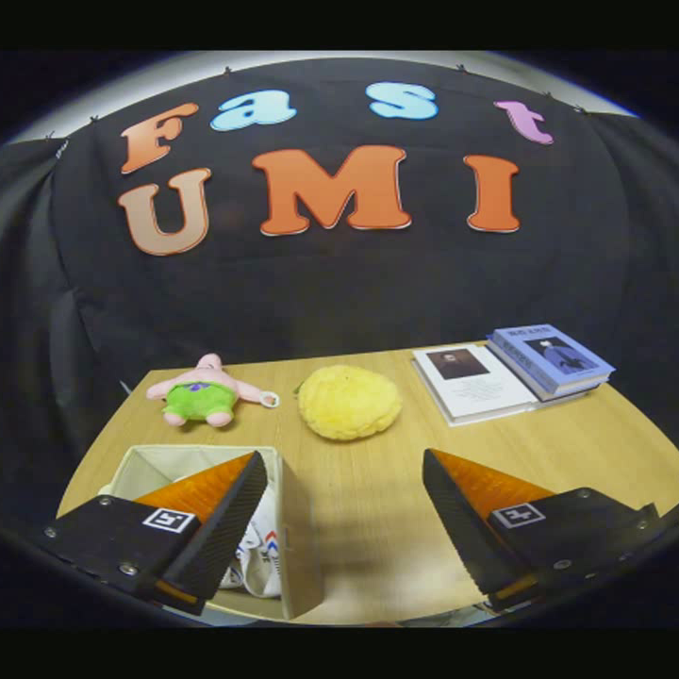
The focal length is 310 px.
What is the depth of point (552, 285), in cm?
80.0
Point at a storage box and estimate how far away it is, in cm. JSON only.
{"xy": [152, 465], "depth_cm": 32.5}
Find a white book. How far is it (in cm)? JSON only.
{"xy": [479, 392], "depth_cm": 56.0}
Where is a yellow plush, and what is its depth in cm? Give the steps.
Position in the image: (349, 402)
Edges: (299, 402), (401, 402)
Apparent span = 401 - 299 = 102 px
Actual span ≈ 16.4 cm
Distance from the camera = focal length · actual span / apparent span = 310 · 16.4 / 102 = 49.8 cm
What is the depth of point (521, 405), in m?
0.517
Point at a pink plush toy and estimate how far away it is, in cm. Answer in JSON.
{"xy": [203, 394], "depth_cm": 51.2}
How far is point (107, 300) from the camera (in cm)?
76.2
